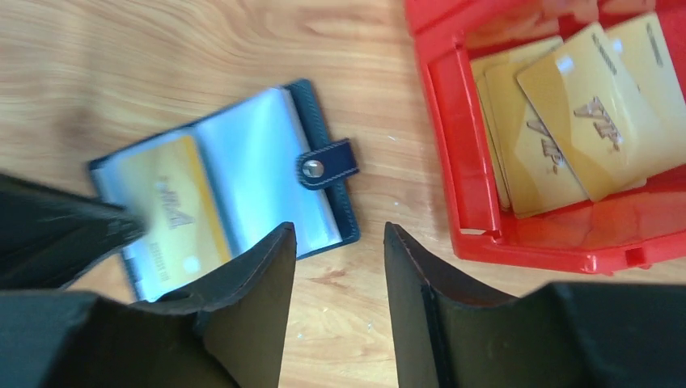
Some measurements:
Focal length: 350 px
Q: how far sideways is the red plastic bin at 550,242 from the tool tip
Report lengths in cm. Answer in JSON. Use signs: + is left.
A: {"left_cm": -9.9}
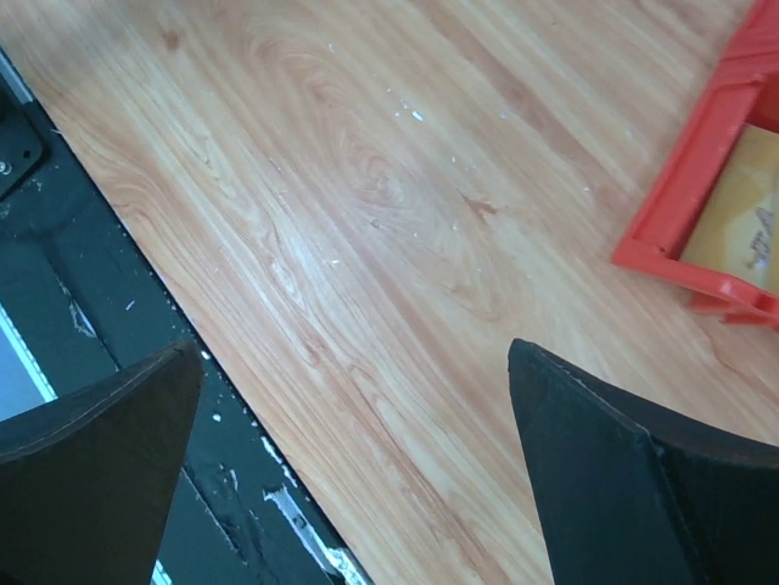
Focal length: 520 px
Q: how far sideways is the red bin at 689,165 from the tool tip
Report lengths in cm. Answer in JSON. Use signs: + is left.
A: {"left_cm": -17.8}
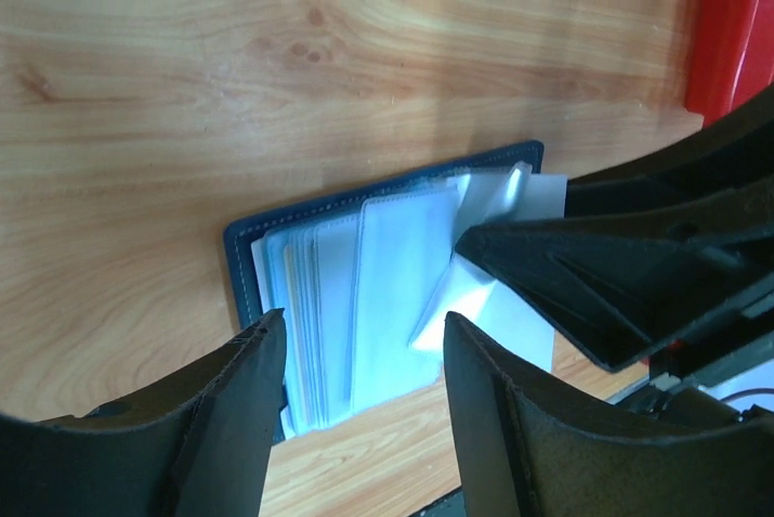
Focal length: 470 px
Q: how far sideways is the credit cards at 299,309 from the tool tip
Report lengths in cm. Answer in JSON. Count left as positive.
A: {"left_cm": 2.4}
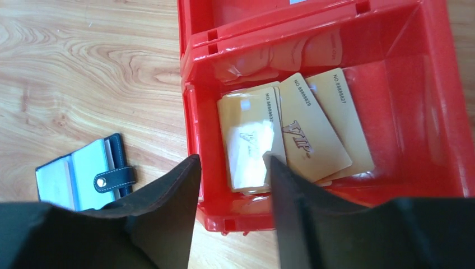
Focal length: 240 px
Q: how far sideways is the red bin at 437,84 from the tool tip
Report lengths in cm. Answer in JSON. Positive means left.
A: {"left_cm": -10.3}
